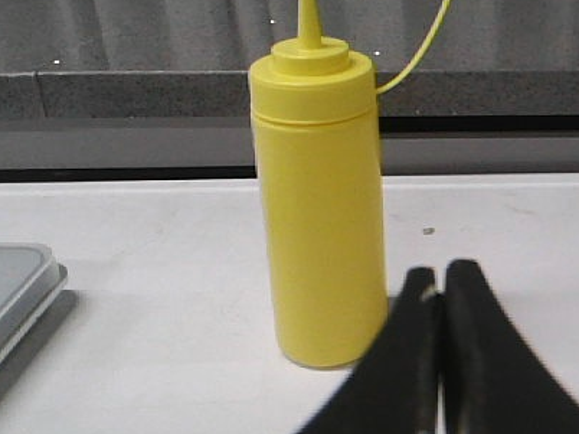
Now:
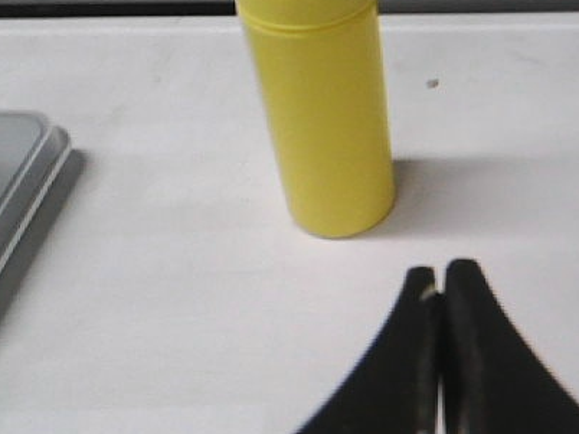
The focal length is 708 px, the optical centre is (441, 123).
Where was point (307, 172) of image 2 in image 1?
[303, 285]
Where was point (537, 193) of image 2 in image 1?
[537, 326]
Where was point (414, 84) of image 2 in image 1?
[410, 231]
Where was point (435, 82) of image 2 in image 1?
[431, 230]
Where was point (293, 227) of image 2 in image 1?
[284, 357]
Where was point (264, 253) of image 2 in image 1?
[252, 382]
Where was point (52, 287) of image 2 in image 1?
[27, 414]
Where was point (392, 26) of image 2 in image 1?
[393, 184]
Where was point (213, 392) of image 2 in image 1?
out of view
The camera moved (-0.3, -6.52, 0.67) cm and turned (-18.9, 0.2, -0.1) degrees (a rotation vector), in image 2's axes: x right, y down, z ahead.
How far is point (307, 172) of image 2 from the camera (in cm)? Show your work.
Match in image 1: (303, 285)
Lens distortion: small
Without the rotation = (303, 285) rotated by (18.9, -0.2, 0.1) degrees = (303, 48)
Shift in y = 48 − 172 = -124 px
Pixels from centre = 48 − 123 = -75 px
Depth = (focal length × move down − pixels from centre × move ahead) / shift = (708 × (-6.52) − (-75) × 0.67) / (-124) = (-4616.16 − (-50.25)) / (-124) = -4565.91 / (-124) = 36.8 cm
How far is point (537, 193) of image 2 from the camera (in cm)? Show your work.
Match in image 1: (537, 326)
Lens distortion: small
Without the rotation = (537, 326) rotated by (18.9, -0.2, 0.1) degrees = (531, 87)
Shift in y = 87 − 193 = -106 px
Pixels from centre = 87 − 123 = -36 px
Depth = (focal length × move down − pixels from centre × move ahead) / shift = (708 × (-6.52) − (-36) × 0.67) / (-106) = (-4616.16 − (-24.12)) / (-106) = -4592.04 / (-106) = 43.3 cm
